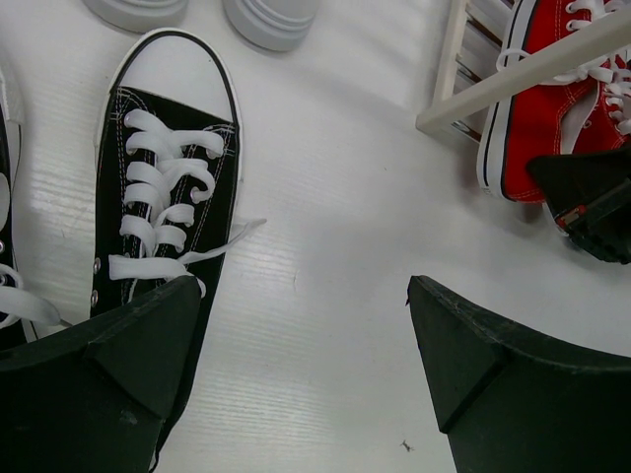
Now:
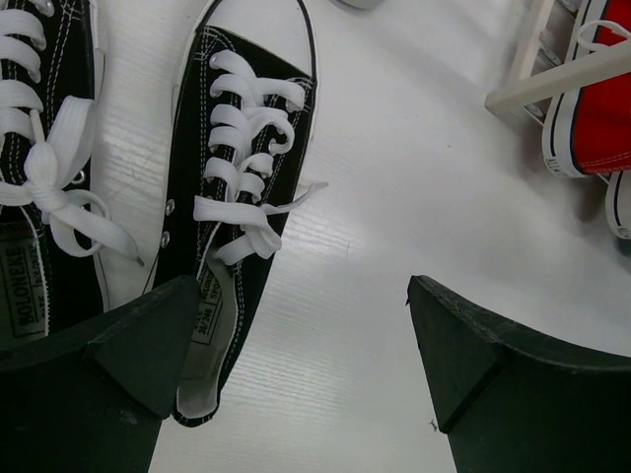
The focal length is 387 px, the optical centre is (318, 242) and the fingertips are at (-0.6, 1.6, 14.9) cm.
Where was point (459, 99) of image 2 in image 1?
[389, 123]
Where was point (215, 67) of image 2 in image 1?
[128, 126]
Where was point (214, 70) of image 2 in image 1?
[128, 129]
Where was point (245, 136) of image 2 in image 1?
[159, 190]
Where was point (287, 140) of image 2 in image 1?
[207, 187]
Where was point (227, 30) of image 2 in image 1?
[139, 89]
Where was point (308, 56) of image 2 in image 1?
[226, 103]
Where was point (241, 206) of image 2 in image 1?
[156, 261]
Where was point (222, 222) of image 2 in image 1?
[138, 278]
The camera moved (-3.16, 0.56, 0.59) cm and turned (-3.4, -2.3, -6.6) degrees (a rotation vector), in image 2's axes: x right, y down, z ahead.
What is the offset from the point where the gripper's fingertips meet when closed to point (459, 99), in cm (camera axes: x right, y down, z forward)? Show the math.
Same point in image 1: (389, 123)
Lens distortion: small
With the camera's turn undone = (389, 123) rotated by (3.4, 2.3, 6.6) degrees = (422, 106)
Disparity in x = 422 - 459 = -37 px
Pixels from centre = 422 - 318 = 104 px
Depth = (focal length × move right - pixels from centre × move ahead) / disparity = (387 × (-3.16) - 104 × 0.59) / (-37) = (-1222.92 - 61.36) / (-37) = -1284.28 / (-37) = 34.7 cm
Right of the camera ≈ 12.8 cm
Down from the camera ≈ -12.9 cm
Offset = (right, down, depth) - fingertips = (12.8, -12.9, 34.7) - (-0.6, 1.6, 14.9) = (13.4, -14.5, 19.8) cm
Between the fingers? no
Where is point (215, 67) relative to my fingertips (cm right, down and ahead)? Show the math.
Same point in image 1: (128, 126)
Lens distortion: small
With the camera's turn undone = (128, 126) rotated by (3.4, 2.3, 6.6) degrees = (159, 82)
Disparity in x = 159 - 215 = -56 px
Pixels from centre = 159 - 318 = -159 px
Depth = (focal length × move right - pixels from centre × move ahead) / disparity = (387 × (-3.16) - (-159) × 0.59) / (-56) = (-1222.92 - (-93.81)) / (-56) = -1129.11 / (-56) = 20.2 cm
Right of the camera = (x - centre x) × depth / focal length = (215 - 318) × 20.2 / 387 = -5.4 cm
Down from the camera = (y - centre y) × depth / focal length = (67 - 242) × 20.2 / 387 = -9.1 cm
Offset = (right, down, depth) - fingertips = (-5.4, -9.1, 20.2) - (-0.6, 1.6, 14.9) = (-4.8, -10.7, 5.3) cm
Between the fingers? no
